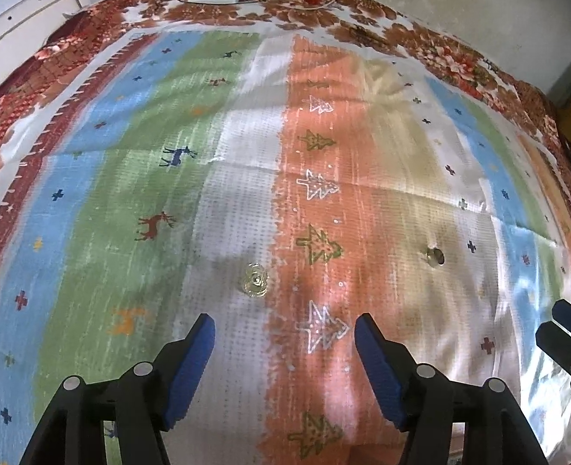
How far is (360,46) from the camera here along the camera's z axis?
487 mm

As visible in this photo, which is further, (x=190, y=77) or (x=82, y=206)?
(x=190, y=77)

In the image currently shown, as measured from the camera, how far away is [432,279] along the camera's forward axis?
0.732ft

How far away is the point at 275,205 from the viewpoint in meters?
0.23

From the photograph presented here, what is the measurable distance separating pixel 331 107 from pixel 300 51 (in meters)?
0.18

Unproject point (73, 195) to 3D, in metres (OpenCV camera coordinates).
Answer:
(-0.215, -0.043, 0.204)

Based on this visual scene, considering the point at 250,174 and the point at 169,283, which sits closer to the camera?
the point at 169,283

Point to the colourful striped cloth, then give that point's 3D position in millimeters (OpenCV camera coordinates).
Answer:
[236,184], at (-45, -44, 237)

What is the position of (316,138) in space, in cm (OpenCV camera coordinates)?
(3.5, -10.8, 28.9)

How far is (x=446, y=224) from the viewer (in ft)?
0.85

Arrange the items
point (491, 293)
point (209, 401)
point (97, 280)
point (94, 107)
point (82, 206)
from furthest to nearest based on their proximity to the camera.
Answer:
point (94, 107), point (491, 293), point (82, 206), point (97, 280), point (209, 401)

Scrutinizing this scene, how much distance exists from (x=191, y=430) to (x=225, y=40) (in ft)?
1.88

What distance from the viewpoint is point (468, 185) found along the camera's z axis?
30.0cm

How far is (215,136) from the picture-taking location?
26.2cm

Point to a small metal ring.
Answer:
(434, 256)

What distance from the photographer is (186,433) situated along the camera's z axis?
0.13 m

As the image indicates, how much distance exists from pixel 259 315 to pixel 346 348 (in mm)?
70

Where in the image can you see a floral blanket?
(322, 8)

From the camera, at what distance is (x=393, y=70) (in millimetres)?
447

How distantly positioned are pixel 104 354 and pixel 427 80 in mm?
719

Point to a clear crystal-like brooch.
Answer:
(253,279)
